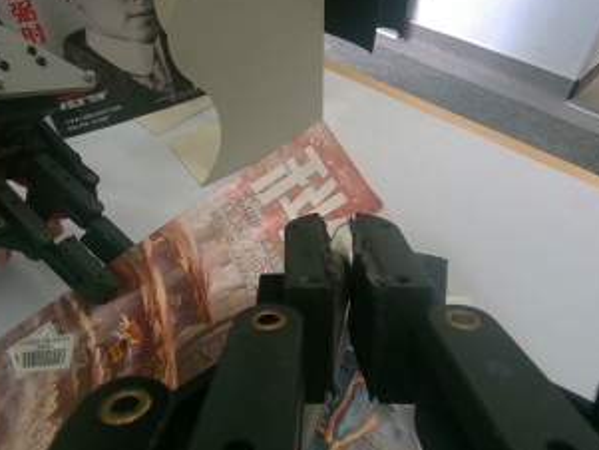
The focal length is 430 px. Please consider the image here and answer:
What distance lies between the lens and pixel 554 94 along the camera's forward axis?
1584 millimetres

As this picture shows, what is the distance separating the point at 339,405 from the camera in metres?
0.236

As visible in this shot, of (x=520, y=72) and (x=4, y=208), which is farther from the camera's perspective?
(x=520, y=72)

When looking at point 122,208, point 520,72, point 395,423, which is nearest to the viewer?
point 395,423

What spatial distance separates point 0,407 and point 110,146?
265 mm

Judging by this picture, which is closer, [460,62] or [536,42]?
[536,42]

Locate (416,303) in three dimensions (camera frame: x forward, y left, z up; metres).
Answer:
(0.075, -0.020, -0.014)

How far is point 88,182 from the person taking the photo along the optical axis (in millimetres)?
273

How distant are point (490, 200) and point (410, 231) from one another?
3.22 inches

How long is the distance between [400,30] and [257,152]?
1753 millimetres

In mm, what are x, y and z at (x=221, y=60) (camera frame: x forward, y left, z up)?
(326, 59, 124)

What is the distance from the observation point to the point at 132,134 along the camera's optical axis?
0.453m

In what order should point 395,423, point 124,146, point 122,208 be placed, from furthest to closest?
point 124,146, point 122,208, point 395,423

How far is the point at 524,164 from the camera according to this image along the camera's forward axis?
0.401 meters

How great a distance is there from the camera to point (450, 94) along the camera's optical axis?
1.651 m

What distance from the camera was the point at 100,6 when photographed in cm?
40.5

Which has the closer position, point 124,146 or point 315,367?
point 315,367

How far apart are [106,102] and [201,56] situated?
187 millimetres

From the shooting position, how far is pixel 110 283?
249 millimetres

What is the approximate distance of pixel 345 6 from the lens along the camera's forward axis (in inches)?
57.75

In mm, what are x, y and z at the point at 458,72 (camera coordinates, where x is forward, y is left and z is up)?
(1762, -650, 623)

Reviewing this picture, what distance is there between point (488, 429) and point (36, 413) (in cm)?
27.2
